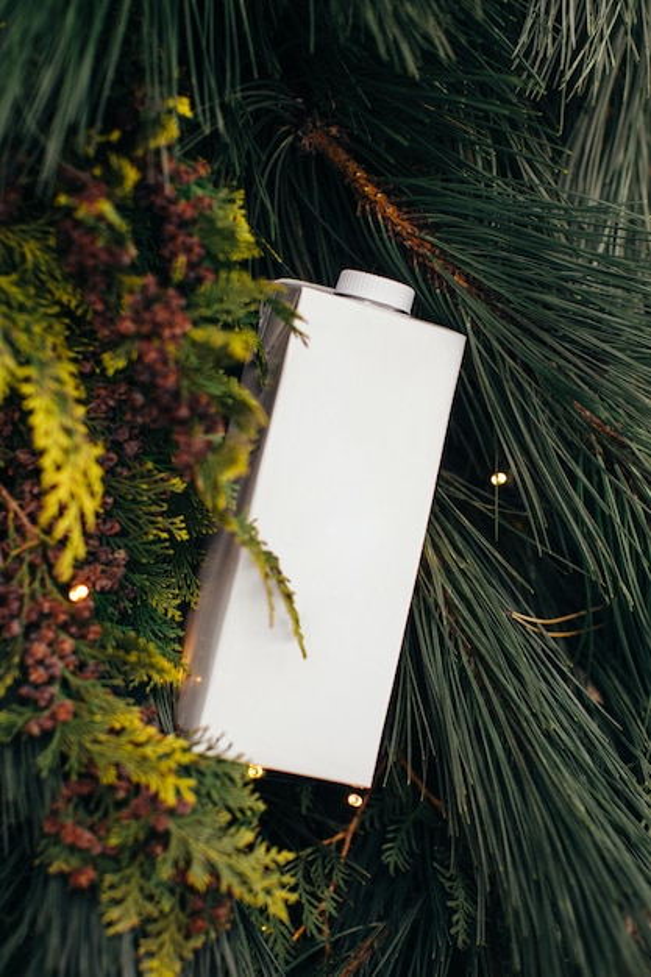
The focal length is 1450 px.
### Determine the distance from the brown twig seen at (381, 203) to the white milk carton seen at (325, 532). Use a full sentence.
Between the brown twig seen at (381, 203) and the white milk carton seen at (325, 532), the distance is 5.7 inches.

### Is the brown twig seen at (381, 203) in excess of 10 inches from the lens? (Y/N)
Y

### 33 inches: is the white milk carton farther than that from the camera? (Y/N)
N

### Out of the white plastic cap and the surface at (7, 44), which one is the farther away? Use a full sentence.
Between the white plastic cap and the surface at (7, 44), the more distant from the lens is the white plastic cap.

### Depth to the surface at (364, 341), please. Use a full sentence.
From the viewpoint of this photo, the surface at (364, 341) is 23.0 inches away.

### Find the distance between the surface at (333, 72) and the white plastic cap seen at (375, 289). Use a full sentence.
A straight line from the surface at (333, 72) to the white plastic cap seen at (375, 289) would be 3.6 inches long.

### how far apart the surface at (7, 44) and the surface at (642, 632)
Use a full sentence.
Going straight from the surface at (7, 44) to the surface at (642, 632) covers 14.5 inches.

